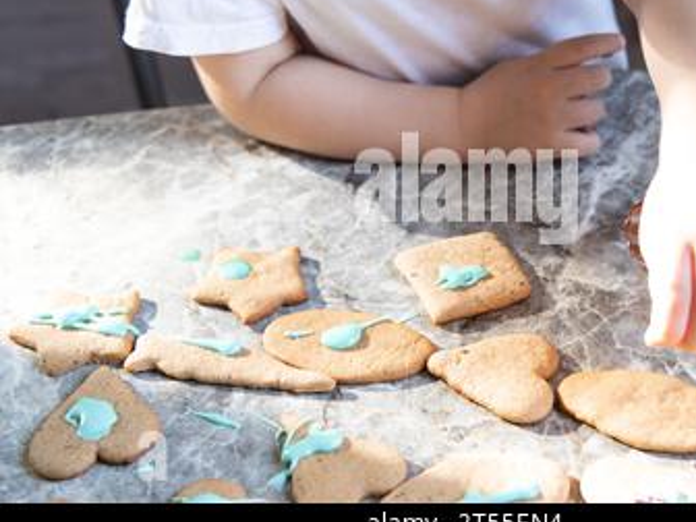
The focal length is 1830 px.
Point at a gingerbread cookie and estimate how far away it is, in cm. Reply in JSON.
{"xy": [222, 365], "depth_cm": 87.8}
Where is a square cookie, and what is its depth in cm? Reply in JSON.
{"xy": [465, 276], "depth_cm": 92.0}
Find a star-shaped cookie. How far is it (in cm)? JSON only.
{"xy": [251, 282], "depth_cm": 92.9}
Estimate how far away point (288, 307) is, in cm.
92.4
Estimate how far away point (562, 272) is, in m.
0.933
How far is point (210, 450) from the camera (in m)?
0.838
